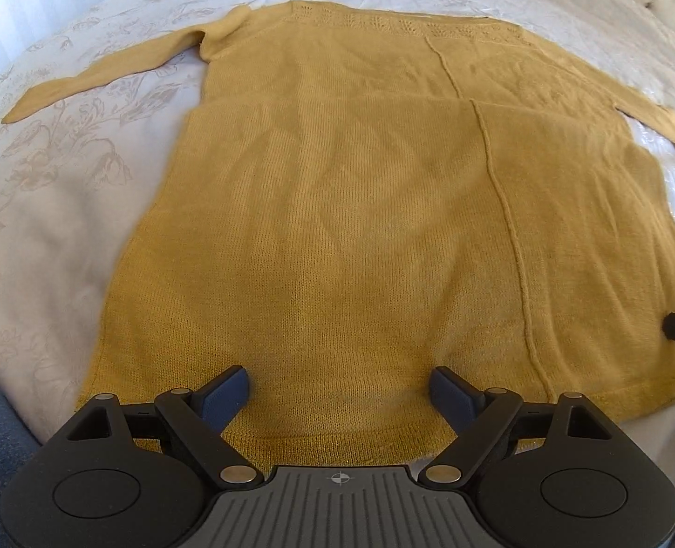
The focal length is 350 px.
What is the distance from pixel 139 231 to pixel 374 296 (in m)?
0.127

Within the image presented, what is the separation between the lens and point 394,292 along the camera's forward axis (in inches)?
5.79

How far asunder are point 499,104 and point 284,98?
15.5 cm

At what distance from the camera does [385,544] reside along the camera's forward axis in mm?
41

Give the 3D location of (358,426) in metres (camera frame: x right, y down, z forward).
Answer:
(0.008, 0.058, 0.122)

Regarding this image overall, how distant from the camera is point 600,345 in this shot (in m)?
0.130

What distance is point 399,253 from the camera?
6.15 inches

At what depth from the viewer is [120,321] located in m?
0.141

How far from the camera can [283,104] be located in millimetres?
208

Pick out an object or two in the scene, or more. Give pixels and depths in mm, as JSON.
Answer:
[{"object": "sweater", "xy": [367, 224], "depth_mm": 164}]

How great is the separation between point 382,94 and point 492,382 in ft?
0.614

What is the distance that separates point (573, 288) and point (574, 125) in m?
0.147

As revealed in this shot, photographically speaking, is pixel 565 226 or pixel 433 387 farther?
pixel 565 226

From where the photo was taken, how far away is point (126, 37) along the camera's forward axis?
13.46 inches

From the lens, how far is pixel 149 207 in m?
0.174

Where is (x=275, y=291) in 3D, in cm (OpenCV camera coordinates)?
(-2.7, 0.7, 14.7)

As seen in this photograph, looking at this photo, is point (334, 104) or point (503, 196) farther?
point (334, 104)

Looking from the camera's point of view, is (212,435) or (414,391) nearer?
(212,435)
